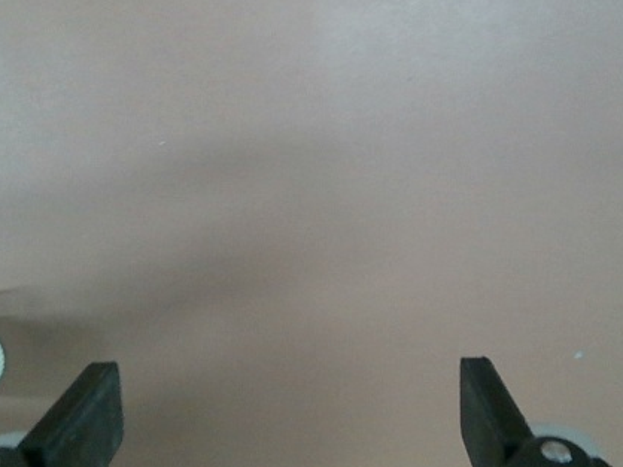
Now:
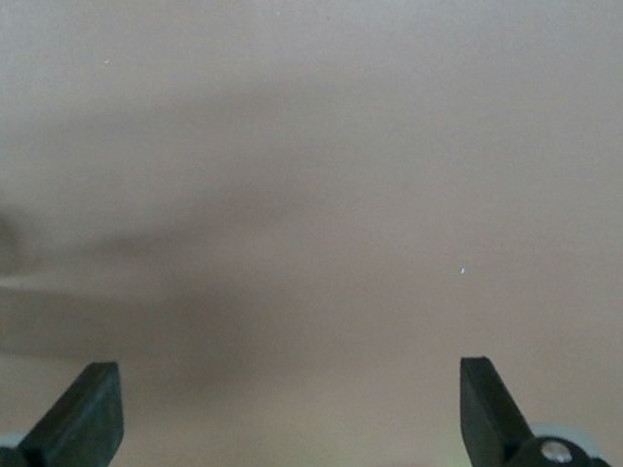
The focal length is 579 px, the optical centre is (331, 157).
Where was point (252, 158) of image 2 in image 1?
[331, 242]
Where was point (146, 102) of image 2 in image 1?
[208, 185]
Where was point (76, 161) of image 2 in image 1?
[129, 259]
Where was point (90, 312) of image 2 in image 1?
[146, 434]
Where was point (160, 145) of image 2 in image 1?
[225, 233]
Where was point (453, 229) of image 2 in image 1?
[564, 305]
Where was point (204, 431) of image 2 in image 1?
out of view
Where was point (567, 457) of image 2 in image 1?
on the gripper
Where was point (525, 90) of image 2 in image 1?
out of view
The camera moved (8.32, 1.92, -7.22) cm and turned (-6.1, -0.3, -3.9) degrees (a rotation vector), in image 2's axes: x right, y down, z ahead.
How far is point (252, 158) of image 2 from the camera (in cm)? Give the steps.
Same point in image 1: (331, 242)
Lens distortion: small
Without the rotation = (331, 242) rotated by (6.1, 0.3, 3.9) degrees = (330, 180)
Parallax in x = 330 - 252 = 78 px
Pixels from centre = 330 - 331 = -1 px
Depth = (focal length * move right - pixels from centre * move ahead) / parallax = (579 * 8.32 - (-1) * (-7.22)) / 78 = (4817.28 - 7.22) / 78 = 4810.06 / 78 = 61.7 cm
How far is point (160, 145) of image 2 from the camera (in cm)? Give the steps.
Same point in image 1: (225, 233)
Lens distortion: small
Without the rotation = (225, 233) rotated by (6.1, 0.3, 3.9) degrees = (226, 164)
Parallax in x = 226 - 160 = 66 px
Pixels from centre = 226 - 331 = -105 px
Depth = (focal length * move right - pixels from centre * move ahead) / parallax = (579 * 8.32 - (-105) * (-7.22)) / 66 = (4817.28 - 758.1) / 66 = 4059.18 / 66 = 61.5 cm
